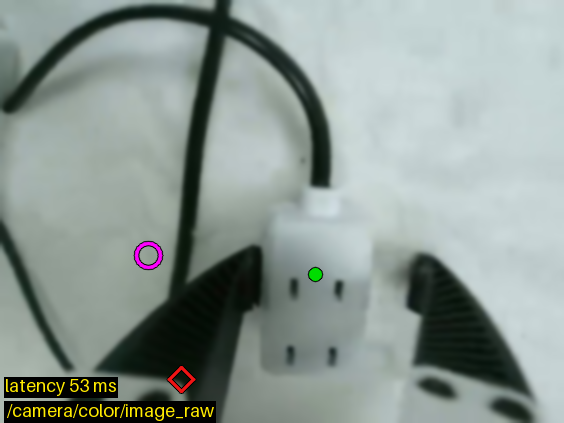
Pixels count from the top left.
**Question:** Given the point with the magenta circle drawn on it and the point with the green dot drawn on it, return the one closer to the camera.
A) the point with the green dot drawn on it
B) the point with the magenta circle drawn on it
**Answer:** A)

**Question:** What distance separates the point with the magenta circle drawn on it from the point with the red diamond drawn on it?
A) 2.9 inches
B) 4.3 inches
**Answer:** A)

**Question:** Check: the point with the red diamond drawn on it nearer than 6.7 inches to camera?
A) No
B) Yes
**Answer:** B)

